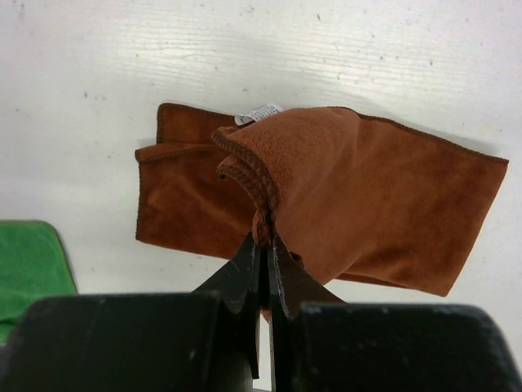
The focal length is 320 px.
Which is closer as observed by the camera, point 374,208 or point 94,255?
point 374,208

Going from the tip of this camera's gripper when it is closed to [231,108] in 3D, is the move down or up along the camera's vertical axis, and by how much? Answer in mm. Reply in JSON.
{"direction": "up", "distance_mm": 107}

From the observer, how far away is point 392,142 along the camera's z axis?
0.301 metres

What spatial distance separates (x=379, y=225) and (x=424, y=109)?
118mm

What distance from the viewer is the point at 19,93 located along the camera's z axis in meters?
0.317

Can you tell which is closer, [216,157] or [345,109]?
[345,109]

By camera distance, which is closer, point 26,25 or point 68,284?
point 26,25

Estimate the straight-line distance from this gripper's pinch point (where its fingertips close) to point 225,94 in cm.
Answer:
19.9

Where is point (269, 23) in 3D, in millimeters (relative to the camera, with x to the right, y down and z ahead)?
(2, -157, 281)

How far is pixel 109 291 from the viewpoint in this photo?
1.287ft

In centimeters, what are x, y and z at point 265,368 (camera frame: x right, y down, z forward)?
(-0.4, 21.5, 40.9)

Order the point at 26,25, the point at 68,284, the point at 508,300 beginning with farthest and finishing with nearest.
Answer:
the point at 68,284, the point at 508,300, the point at 26,25

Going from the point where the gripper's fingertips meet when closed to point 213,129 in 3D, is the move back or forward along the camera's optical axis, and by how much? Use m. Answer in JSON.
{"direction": "forward", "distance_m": 0.164}

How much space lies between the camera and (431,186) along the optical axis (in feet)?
1.019

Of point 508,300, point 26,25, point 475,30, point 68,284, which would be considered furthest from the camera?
point 68,284

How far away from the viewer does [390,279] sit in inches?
13.43

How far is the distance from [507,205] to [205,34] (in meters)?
0.338

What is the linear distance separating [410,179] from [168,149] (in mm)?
239

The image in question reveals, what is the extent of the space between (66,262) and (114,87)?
0.215 metres

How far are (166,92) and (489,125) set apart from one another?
1.008 ft

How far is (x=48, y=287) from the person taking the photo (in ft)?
1.275

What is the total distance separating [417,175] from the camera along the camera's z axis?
309 millimetres

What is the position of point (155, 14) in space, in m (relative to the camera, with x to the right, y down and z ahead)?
(-0.100, -0.167, 0.285)

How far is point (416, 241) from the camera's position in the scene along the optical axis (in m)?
0.328

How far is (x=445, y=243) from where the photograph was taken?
32.5 centimetres

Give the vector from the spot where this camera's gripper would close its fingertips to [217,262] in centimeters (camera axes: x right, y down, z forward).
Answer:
(-5.6, 5.2, 21.7)
